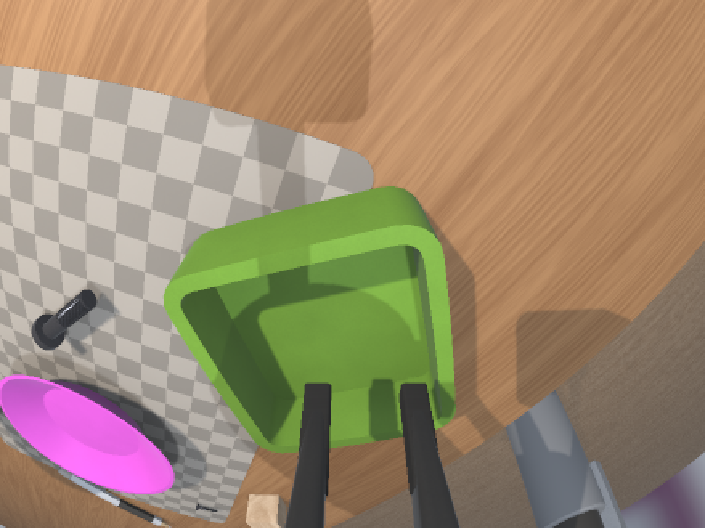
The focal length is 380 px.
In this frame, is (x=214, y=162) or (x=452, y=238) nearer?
(x=214, y=162)

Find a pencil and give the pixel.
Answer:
[113, 498]

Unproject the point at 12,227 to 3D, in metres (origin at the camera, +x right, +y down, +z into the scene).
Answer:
(-0.164, -0.020, 0.131)

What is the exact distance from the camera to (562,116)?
0.122 meters

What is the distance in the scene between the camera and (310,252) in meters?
0.111

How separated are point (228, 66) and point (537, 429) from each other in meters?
0.498

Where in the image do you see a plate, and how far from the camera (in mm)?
(84, 434), 213 mm

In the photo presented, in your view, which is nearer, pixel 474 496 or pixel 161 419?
pixel 161 419

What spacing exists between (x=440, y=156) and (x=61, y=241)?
16.6 centimetres

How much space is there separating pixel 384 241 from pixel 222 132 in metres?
0.068

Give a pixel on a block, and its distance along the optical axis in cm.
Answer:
(265,514), 24.7 cm

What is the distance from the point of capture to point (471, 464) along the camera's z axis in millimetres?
1628

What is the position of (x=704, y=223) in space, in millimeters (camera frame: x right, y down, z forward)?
(196, -24, 147)

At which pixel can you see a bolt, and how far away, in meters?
(63, 320), 0.144 meters

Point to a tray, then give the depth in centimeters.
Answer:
(320, 315), 16.0 centimeters

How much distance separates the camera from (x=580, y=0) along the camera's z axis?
0.321 feet

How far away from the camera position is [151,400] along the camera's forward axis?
7.67 inches

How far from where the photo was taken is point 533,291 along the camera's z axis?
0.538 feet

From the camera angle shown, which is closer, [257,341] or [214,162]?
[214,162]

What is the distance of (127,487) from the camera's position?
0.742 feet

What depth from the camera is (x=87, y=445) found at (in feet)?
0.728

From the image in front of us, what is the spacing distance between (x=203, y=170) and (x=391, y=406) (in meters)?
0.133
